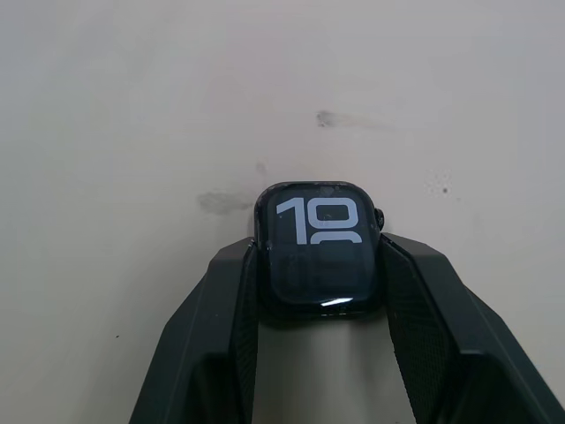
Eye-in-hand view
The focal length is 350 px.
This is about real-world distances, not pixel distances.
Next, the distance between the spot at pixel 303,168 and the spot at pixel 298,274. They're about 1.7 inches apart.
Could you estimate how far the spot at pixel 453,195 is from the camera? It's about 4.5 inches away.
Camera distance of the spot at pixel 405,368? That's 3.1 inches.
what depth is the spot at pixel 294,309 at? I'd estimate 3.3 inches.
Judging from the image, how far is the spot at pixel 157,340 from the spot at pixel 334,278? Estimated: 1.9 inches.
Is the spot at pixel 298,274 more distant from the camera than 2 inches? Yes
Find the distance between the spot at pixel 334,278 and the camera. 3.4 inches.
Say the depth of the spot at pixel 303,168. It's roughly 4.6 inches from the lens.
